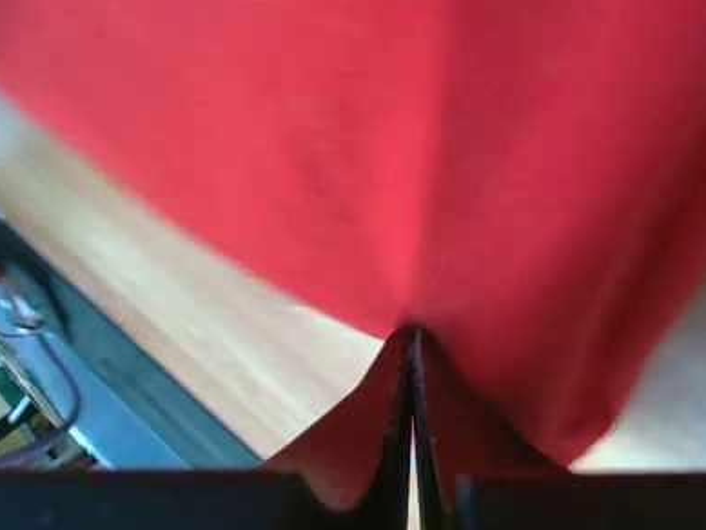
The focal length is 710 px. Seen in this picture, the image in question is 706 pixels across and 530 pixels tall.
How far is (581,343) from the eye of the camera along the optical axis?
0.118m

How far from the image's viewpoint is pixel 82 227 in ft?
1.069

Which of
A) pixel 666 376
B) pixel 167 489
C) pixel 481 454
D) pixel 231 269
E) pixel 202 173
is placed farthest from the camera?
pixel 231 269

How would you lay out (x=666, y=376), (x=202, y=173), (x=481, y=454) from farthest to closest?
(x=202, y=173) > (x=666, y=376) > (x=481, y=454)

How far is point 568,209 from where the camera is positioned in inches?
3.99

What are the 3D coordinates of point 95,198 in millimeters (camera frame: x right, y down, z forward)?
(-101, -26, 285)

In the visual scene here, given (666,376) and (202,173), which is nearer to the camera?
(666,376)

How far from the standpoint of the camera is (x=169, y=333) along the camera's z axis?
0.329 m

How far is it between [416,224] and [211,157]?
2.32 inches

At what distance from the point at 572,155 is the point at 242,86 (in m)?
0.073

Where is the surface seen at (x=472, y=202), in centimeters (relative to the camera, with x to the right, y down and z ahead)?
(2.0, -1.0, 11.5)

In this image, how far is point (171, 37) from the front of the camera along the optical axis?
148 mm

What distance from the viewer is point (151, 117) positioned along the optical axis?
17.0 centimetres

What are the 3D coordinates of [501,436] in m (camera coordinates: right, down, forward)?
(0.019, 0.022, 0.089)

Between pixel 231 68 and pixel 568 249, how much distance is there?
7.6cm

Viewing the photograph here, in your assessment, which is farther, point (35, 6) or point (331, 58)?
point (35, 6)

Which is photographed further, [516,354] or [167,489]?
[516,354]

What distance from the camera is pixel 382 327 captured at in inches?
6.15

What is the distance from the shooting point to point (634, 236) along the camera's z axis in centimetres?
9.8

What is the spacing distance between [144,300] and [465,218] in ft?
0.778

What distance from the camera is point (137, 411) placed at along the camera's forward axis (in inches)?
18.94
